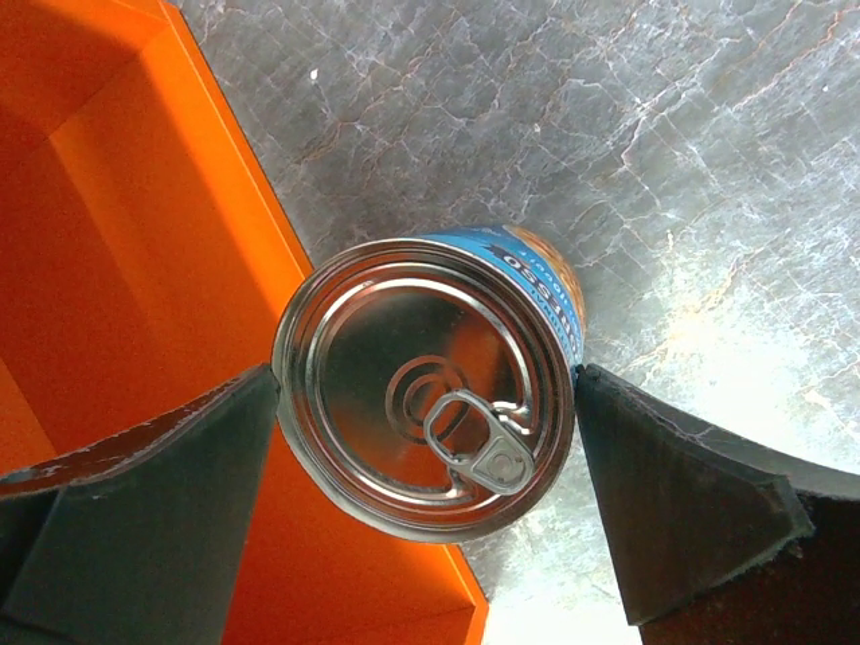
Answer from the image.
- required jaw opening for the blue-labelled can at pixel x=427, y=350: 8 cm
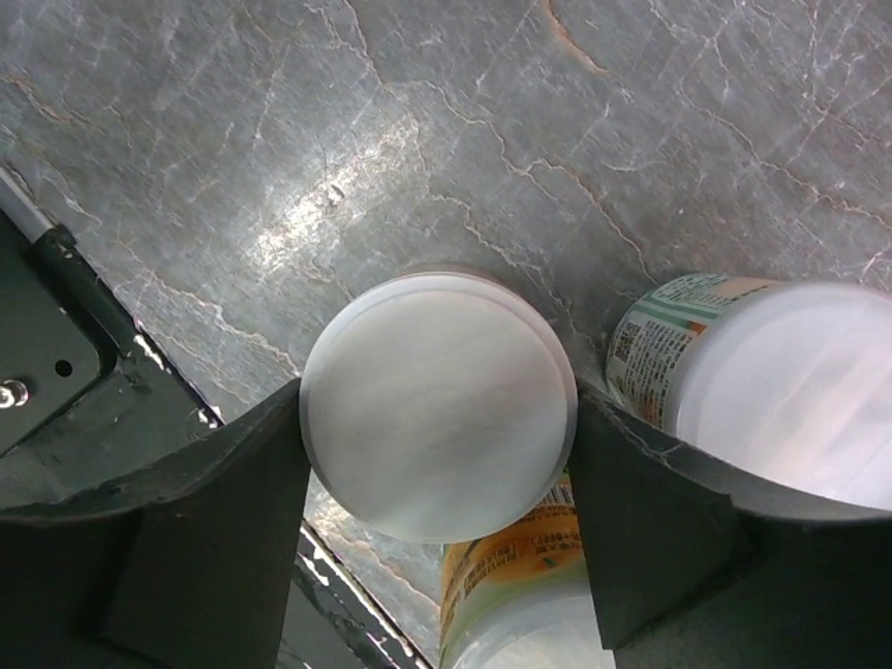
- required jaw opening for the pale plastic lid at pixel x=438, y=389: 6 cm
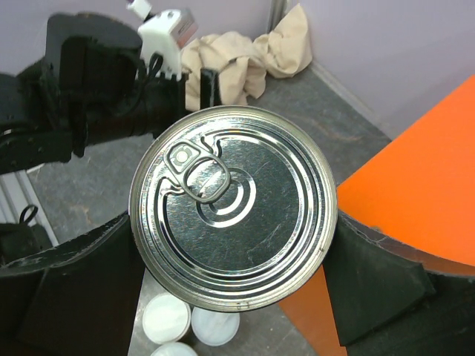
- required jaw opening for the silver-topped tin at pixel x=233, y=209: 8 cm
